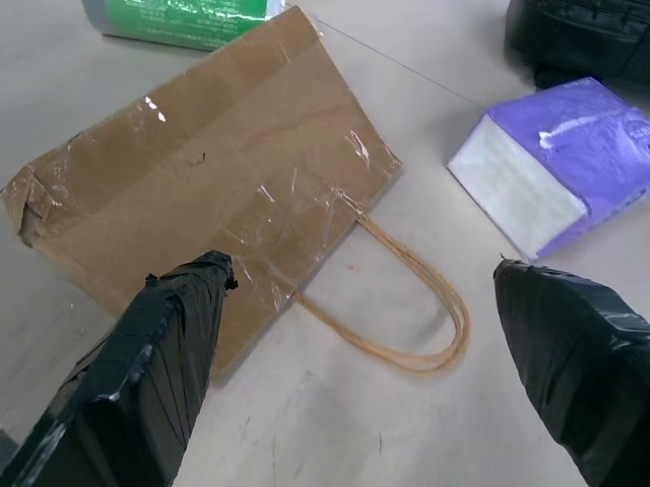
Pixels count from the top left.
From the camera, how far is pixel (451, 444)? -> Around 155 millimetres.
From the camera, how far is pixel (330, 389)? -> Around 161 millimetres.
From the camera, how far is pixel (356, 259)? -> Around 192 millimetres.
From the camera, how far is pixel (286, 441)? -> Around 149 millimetres.
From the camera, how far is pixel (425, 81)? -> Around 302 millimetres.
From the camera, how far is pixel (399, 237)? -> Around 203 millimetres.
